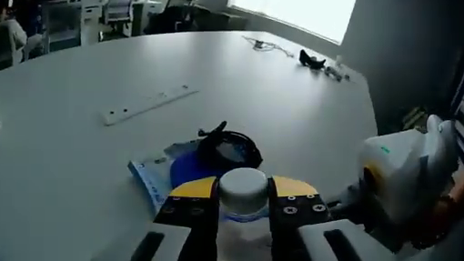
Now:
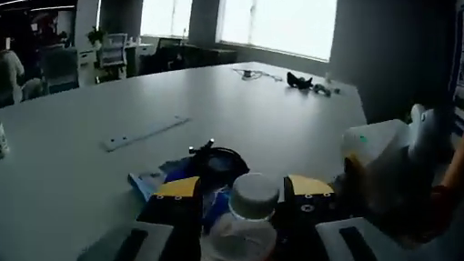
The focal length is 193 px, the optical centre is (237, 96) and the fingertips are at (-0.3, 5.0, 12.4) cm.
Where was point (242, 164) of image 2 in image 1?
[257, 153]
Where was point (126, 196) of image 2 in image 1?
[128, 186]
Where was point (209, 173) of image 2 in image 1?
[221, 163]
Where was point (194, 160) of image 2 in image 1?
[204, 144]
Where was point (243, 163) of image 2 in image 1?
[257, 152]
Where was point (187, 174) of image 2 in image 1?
[199, 165]
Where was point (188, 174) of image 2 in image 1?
[201, 167]
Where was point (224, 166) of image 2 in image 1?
[239, 156]
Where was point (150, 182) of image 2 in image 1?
[154, 169]
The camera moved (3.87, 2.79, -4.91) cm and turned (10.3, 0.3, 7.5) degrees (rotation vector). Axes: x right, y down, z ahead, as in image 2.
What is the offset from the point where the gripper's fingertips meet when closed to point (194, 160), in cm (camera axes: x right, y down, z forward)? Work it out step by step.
Same point in image 1: (204, 144)
Lens distortion: small
Corrected for the turn = (204, 144) rotated by (-10.3, -0.3, -7.5) degrees = (210, 187)
Parallax in y = 187 - 160 = 27 px
Pixels from centre = 187 - 96 = 91 px
Depth = (focal length × move down - pixels from centre × move ahead) / parallax = (193 × 2.79 - 91 × (-4.91)) / 27 = (538.47 - (-446.81)) / 27 = 985.28 / 27 = 36.5 cm
Right of the camera ≈ -8.7 cm
Down from the camera ≈ 12.8 cm
From the fingertips = (right, down, depth) - fingertips = (-8.7, 12.8, 36.5) - (-0.3, 5.0, 12.4) = (-8.4, 7.8, 24.1) cm
Would the fingertips close on that exact spot? no
